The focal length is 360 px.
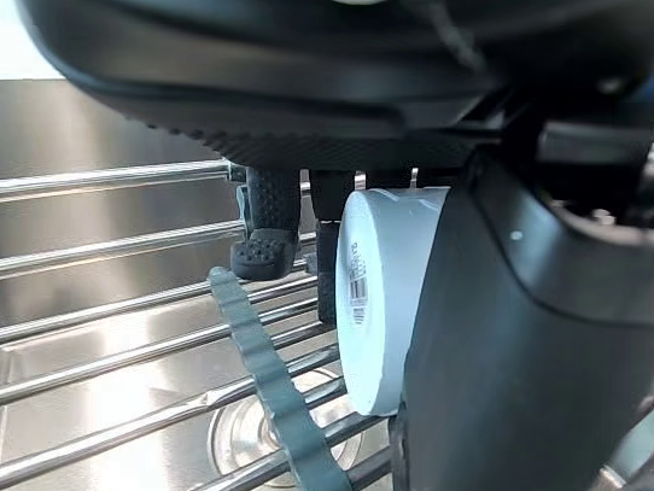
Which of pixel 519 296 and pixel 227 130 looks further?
pixel 227 130

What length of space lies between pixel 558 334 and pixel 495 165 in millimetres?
24

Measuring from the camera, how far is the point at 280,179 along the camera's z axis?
0.415ft

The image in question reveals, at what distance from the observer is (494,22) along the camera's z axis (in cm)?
4.4

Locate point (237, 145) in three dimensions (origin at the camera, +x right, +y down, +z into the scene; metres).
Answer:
(-0.019, -0.021, 0.080)

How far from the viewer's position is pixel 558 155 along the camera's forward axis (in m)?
0.05

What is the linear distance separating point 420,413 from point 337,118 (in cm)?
5.5

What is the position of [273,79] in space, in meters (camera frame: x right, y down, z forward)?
(-0.008, -0.024, 0.054)

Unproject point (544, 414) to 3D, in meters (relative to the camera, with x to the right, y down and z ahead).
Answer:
(0.031, 0.024, 0.048)

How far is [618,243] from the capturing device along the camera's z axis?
0.124ft

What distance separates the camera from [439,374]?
0.195 ft

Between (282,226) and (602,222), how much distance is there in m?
0.10

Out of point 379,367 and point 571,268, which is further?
point 379,367

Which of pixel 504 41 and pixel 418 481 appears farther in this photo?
pixel 418 481

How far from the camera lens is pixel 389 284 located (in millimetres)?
79

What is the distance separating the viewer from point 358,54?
5.0 centimetres

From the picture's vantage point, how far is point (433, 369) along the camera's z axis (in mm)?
61

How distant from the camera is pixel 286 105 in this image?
5.8 cm

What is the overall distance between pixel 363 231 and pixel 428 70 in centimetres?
4.8

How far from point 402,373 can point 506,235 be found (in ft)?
0.16

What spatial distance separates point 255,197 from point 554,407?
10.6 cm
